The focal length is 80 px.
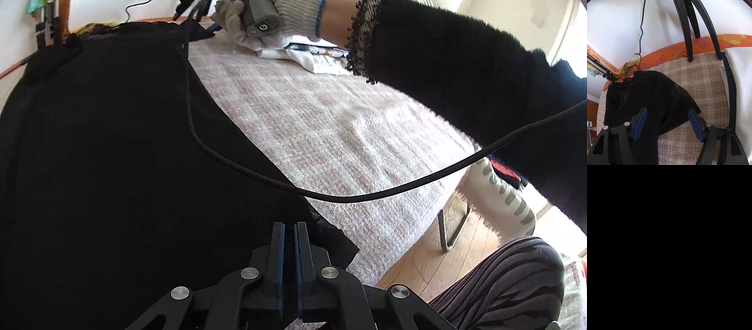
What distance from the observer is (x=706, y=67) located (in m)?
0.147

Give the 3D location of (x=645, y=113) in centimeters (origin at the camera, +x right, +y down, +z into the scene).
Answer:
(-3.4, 4.3, 10.1)

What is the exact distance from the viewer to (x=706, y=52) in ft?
0.527

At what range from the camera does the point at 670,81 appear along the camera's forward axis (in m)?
0.161

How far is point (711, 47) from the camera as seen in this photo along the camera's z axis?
0.556ft

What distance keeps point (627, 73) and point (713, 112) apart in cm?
31.1

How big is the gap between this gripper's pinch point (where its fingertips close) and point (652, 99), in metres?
0.043

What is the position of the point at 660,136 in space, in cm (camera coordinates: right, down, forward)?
(-1.7, 10.5, 12.6)

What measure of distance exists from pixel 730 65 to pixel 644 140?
184 mm

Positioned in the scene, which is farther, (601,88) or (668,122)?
(601,88)

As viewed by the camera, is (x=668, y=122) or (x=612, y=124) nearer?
(x=668, y=122)

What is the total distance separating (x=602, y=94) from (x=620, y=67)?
0.274 metres

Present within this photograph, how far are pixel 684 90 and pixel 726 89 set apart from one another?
78mm

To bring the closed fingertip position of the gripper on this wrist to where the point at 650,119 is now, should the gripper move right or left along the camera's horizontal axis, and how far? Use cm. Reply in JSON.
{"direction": "left", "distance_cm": 3.2}

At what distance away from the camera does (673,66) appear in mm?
186

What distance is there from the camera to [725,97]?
10.6 centimetres

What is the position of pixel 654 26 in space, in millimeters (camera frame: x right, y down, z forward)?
(-41, -161, 181)

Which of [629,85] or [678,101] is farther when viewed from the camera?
[629,85]

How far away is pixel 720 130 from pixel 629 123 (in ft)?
0.332

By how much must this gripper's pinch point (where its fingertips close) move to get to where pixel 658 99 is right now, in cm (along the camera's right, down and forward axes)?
(-1.7, -1.2, 1.8)

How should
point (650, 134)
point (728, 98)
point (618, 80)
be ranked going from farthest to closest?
point (618, 80) > point (650, 134) > point (728, 98)

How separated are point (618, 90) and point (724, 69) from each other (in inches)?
13.55

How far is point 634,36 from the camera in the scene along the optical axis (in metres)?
0.201

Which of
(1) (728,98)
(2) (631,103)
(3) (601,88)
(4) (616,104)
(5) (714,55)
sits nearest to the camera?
(1) (728,98)

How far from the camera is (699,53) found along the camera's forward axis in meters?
0.178

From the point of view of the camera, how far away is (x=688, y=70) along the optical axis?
16.2 cm

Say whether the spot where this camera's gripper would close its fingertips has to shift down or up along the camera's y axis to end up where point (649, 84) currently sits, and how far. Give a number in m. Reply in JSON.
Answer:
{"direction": "up", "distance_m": 0.040}
